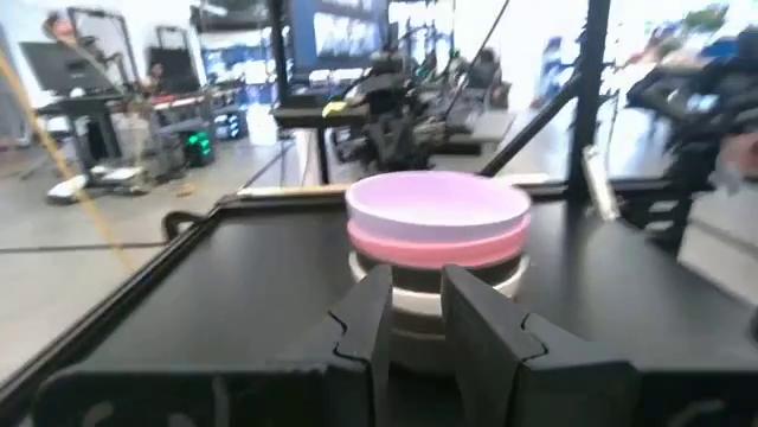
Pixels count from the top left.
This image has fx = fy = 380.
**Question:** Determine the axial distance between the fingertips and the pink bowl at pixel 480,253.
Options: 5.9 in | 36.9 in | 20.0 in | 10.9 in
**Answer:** 5.9 in

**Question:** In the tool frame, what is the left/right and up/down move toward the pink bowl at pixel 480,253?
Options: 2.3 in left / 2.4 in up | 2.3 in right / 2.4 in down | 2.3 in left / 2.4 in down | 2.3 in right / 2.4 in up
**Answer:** 2.3 in right / 2.4 in down

